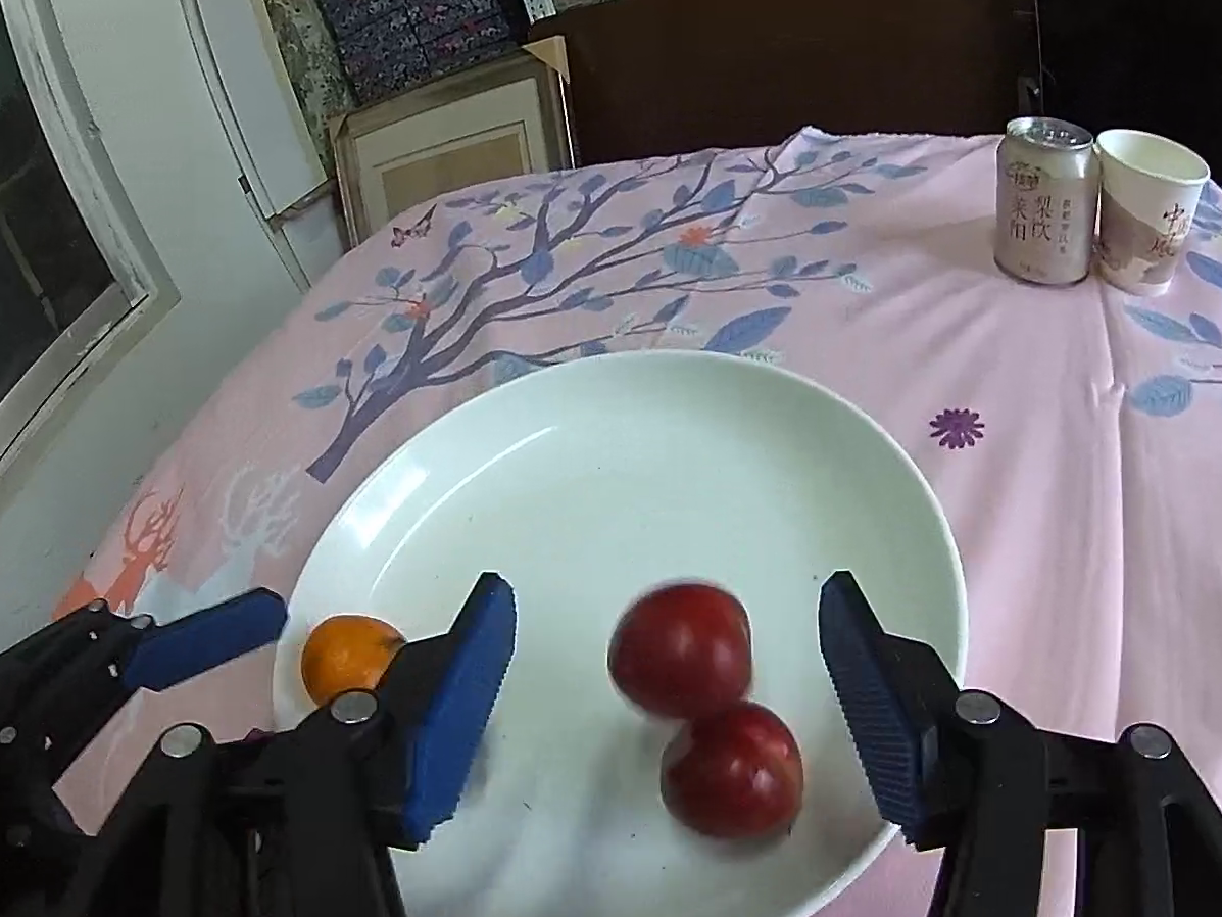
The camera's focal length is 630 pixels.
how wide the plum is?
Options: 3.0 inches | 1.5 inches
Answer: 1.5 inches
Estimate how far the plum at <679, 649> lies from the plate at <565, 464> in the physical scene.
Options: 5.7 inches | 14.5 inches | 3.6 inches | 9.1 inches
Answer: 5.7 inches
The plum or the plate, farther from camera?
Options: the plate | the plum
Answer: the plate
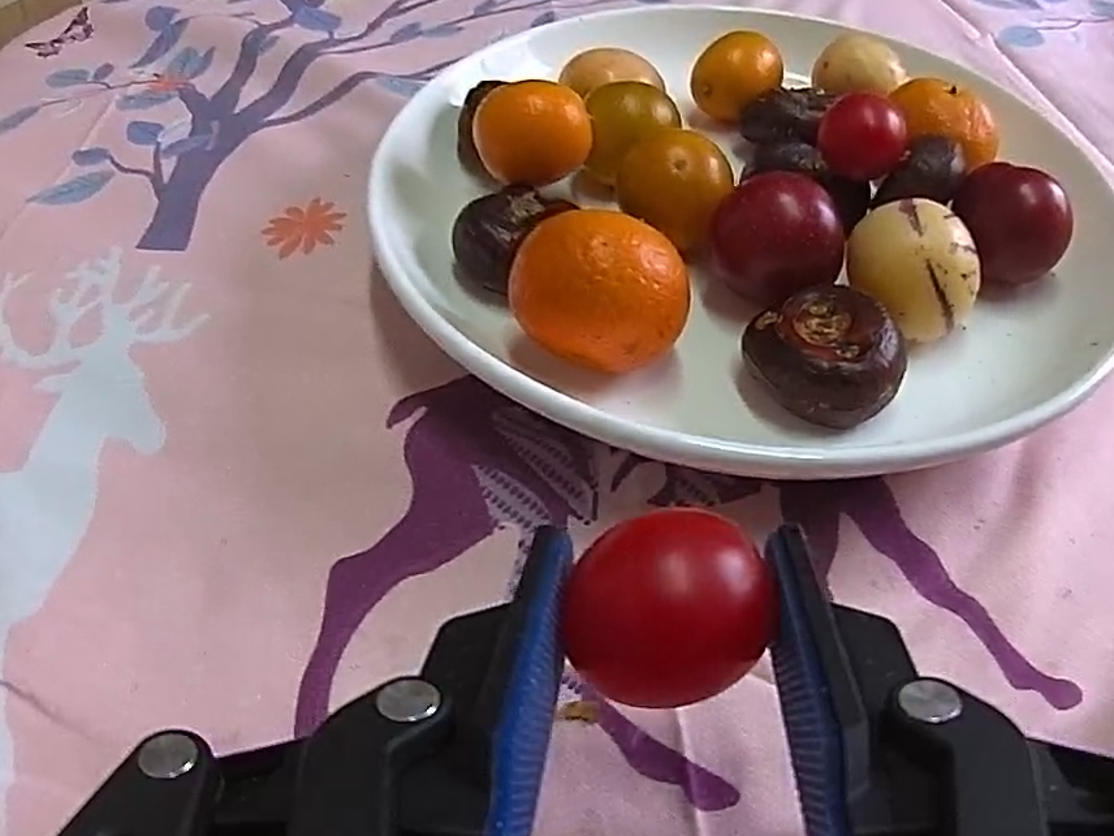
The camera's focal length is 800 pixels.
how wide the striped pale melon is?
Options: 3.1 inches | 0.9 inches | 1.6 inches
Answer: 1.6 inches
Estimate how far the striped pale melon at <915, 270> lies from the red tomato at <672, 628> in the physical scene.
Options: 17.0 inches | 9.6 inches | 5.5 inches | 30.0 inches
Answer: 5.5 inches
The pink deer-print cloth or the red tomato, farther from camera?
Options: the pink deer-print cloth | the red tomato
Answer: the pink deer-print cloth
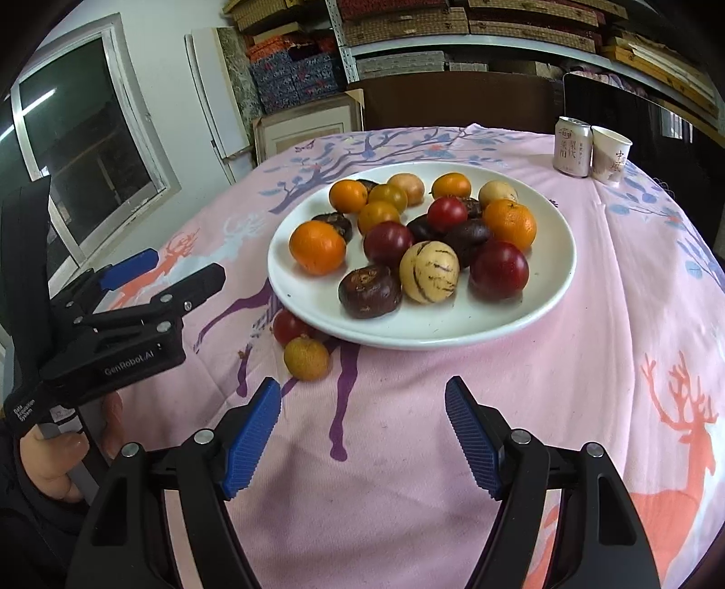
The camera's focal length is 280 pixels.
how wide the yellowish fruit at <307, 358> is?
Options: 1.1 inches | 2.4 inches
Answer: 1.1 inches
Estimate how far the small red fruit at <289, 326> lies from the yellowish fruit at <307, 358> in the physical scene.
Options: 0.8 inches | 2.8 inches | 1.2 inches | 1.9 inches
Answer: 1.2 inches
The drink can or the striped pale melon, farther from camera?
Options: the striped pale melon | the drink can
Answer: the drink can
